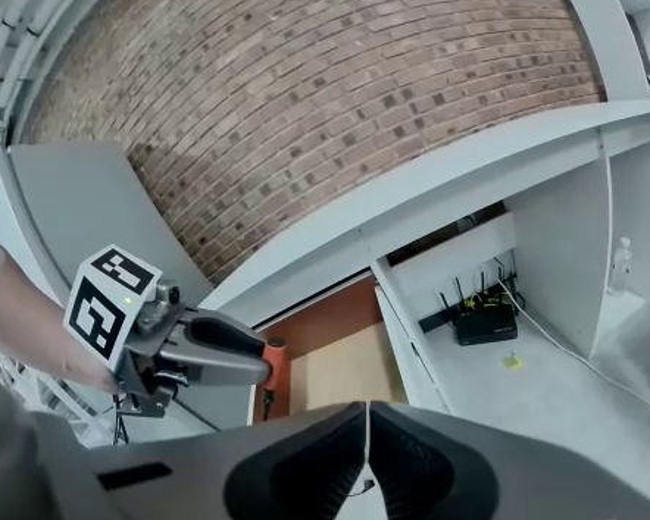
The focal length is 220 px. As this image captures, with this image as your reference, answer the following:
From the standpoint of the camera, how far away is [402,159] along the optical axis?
0.780 metres

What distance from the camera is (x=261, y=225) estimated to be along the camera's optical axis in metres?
0.920

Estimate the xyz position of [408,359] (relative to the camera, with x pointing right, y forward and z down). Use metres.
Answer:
(0.116, 0.281, 0.142)

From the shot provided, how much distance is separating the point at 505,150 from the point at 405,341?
12.81 inches

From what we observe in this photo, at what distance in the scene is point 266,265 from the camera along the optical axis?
1.186ft

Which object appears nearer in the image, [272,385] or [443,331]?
[272,385]

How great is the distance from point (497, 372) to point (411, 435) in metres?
0.844

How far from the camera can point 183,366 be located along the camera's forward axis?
17.9 cm

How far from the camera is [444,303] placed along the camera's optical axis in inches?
34.05

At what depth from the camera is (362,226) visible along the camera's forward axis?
339 mm

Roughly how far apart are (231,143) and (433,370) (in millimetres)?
1014

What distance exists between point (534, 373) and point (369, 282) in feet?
2.332

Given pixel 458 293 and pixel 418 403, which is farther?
pixel 458 293

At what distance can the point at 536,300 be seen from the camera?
65.5 centimetres

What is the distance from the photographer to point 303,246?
307mm

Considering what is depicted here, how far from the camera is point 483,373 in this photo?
1.999 feet

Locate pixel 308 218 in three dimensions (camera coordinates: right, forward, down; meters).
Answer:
(-0.063, 0.817, -0.152)

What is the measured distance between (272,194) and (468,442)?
3.018 ft

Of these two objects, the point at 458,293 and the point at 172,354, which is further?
the point at 458,293

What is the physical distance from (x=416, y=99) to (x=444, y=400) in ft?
3.315

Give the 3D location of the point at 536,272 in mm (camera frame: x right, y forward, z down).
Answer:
(782, 607, 22)

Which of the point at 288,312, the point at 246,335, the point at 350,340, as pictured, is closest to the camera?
the point at 246,335

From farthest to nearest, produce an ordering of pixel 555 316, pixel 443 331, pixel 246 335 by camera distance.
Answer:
1. pixel 443 331
2. pixel 555 316
3. pixel 246 335
